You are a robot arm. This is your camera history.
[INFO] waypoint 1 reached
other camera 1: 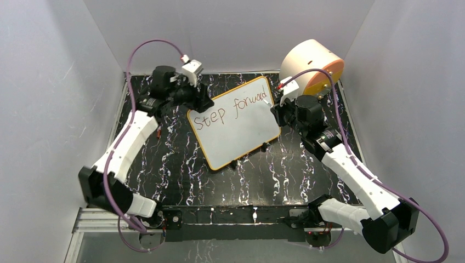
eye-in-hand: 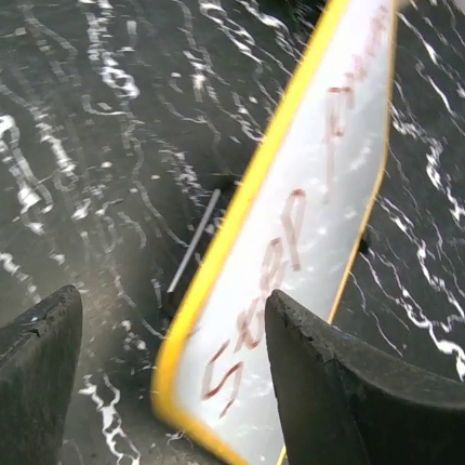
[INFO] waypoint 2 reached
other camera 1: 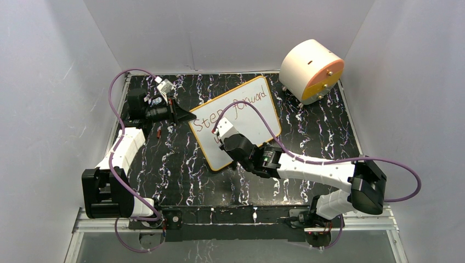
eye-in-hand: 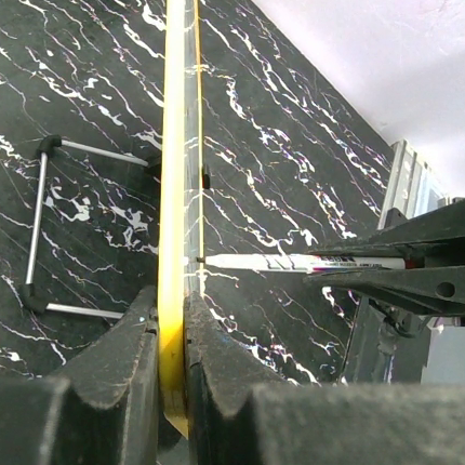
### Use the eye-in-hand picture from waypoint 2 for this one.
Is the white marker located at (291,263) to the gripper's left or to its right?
right

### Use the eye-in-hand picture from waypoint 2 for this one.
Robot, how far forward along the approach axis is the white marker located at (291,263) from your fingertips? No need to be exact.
88 mm

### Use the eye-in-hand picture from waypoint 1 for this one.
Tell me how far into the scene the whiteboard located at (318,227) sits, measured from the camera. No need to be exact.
309 mm

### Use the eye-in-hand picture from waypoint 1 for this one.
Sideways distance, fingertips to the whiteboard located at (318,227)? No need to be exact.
right by 95 mm

